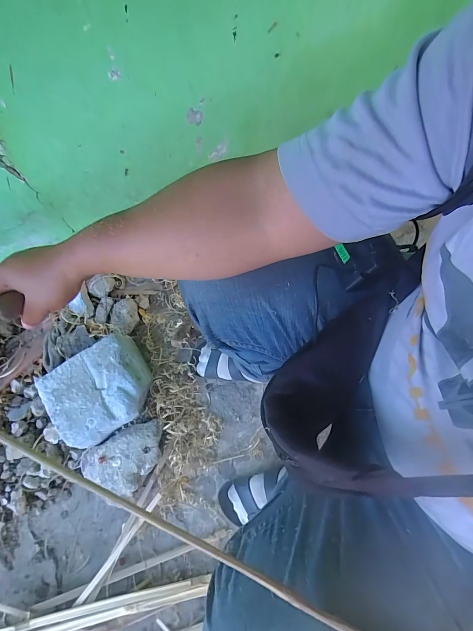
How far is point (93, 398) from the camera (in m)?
0.68
